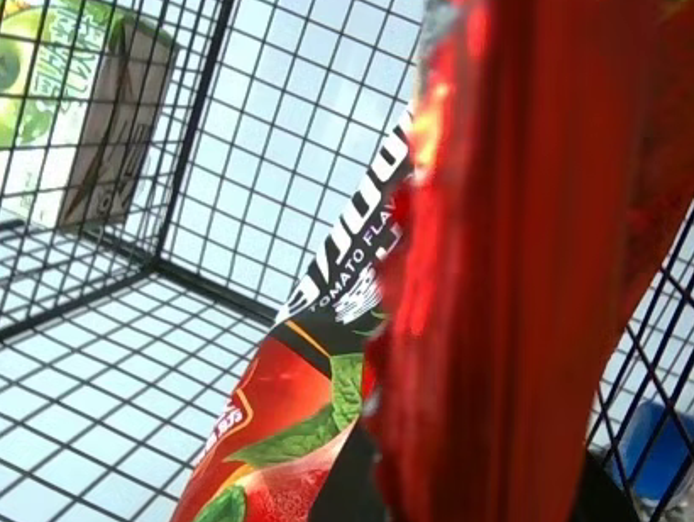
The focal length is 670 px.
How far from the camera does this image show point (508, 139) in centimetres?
5.6

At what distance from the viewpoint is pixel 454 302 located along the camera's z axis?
6.0 centimetres

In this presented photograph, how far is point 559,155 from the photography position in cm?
5.7

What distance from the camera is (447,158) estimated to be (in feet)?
0.192

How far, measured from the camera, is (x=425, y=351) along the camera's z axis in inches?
2.45

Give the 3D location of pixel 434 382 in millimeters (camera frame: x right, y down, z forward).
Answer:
(8, 11, 62)

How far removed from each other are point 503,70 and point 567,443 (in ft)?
0.114

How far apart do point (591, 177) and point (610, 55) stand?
1.0 cm

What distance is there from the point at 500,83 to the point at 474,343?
0.022 metres

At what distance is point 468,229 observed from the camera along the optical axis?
0.192ft

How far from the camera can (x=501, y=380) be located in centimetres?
6.0

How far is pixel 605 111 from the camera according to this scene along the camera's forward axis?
0.191ft

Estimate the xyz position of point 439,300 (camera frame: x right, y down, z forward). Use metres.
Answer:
(0.009, 0.004, 0.061)

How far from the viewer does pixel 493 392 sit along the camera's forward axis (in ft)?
0.196

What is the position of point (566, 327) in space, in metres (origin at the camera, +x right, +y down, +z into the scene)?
(0.020, 0.006, 0.060)

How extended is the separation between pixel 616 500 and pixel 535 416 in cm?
2.2
